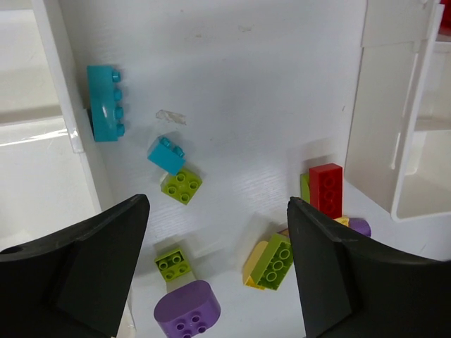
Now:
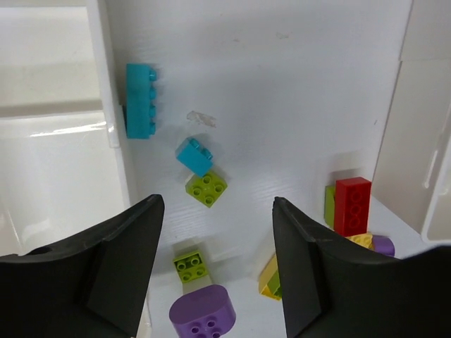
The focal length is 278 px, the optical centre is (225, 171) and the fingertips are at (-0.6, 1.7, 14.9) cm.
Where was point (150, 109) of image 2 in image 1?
[116, 111]
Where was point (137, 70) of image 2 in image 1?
[98, 71]
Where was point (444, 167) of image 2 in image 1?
[407, 148]
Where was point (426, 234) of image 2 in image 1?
[396, 213]
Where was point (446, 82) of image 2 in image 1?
[404, 66]
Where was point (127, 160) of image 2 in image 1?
[96, 164]
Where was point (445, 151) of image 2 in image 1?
[406, 132]
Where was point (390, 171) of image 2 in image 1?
[361, 155]
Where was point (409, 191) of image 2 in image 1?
[377, 174]
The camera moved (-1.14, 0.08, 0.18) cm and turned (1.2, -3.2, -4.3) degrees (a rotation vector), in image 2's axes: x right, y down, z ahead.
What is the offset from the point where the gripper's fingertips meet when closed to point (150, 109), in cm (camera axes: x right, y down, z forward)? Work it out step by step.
In image 1: (116, 111)
Lens distortion: small
Without the rotation = (116, 111) rotated by (-1.2, 3.2, 4.3) degrees = (138, 111)
Parallax in x = 138 - 150 = -12 px
Pixels from centre = 138 - 225 = -87 px
Depth = (focal length * move right - pixels from centre * move ahead) / parallax = (278 * (-1.14) - (-87) * 0.18) / (-12) = (-316.92 - (-15.66)) / (-12) = -301.26 / (-12) = 25.1 cm
Right of the camera = (x - centre x) * depth / focal length = (150 - 225) * 25.1 / 278 = -6.8 cm
Down from the camera = (y - centre y) * depth / focal length = (109 - 171) * 25.1 / 278 = -5.6 cm
Offset = (right, down, depth) - fingertips = (-6.8, -5.6, 25.1) - (-0.6, 1.7, 14.9) = (-6.2, -7.3, 10.2) cm
Between the fingers? no
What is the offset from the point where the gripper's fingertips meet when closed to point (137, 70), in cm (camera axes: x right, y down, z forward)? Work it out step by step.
In image 1: (98, 71)
Lens distortion: small
Without the rotation = (98, 71) rotated by (-1.2, 3.2, 4.3) degrees = (124, 71)
Parallax in x = 124 - 137 = -13 px
Pixels from centre = 124 - 225 = -101 px
Depth = (focal length * move right - pixels from centre * move ahead) / parallax = (278 * (-1.14) - (-101) * 0.18) / (-13) = (-316.92 - (-18.18)) / (-13) = -298.74 / (-13) = 23.0 cm
Right of the camera ~ -7.4 cm
Down from the camera ~ -8.5 cm
Offset = (right, down, depth) - fingertips = (-7.4, -8.5, 23.0) - (-0.6, 1.7, 14.9) = (-6.8, -10.2, 8.1) cm
Between the fingers? no
